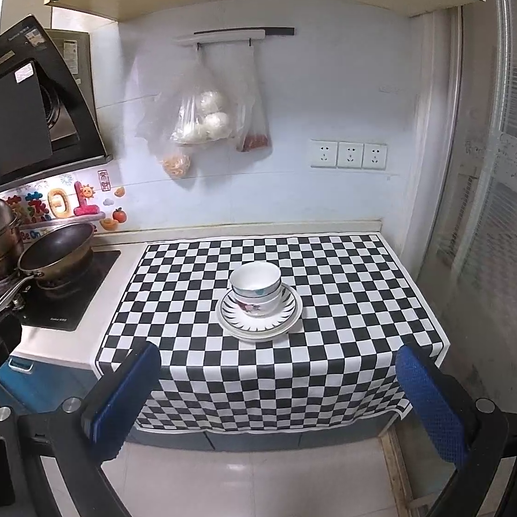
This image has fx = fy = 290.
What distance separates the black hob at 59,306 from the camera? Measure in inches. About 27.5 in.
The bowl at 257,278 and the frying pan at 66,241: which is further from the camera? The frying pan.
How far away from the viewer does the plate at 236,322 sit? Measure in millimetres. About 644 mm.
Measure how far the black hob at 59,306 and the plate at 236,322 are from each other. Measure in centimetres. About 59.2 cm.
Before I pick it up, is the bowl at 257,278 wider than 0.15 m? Nope.
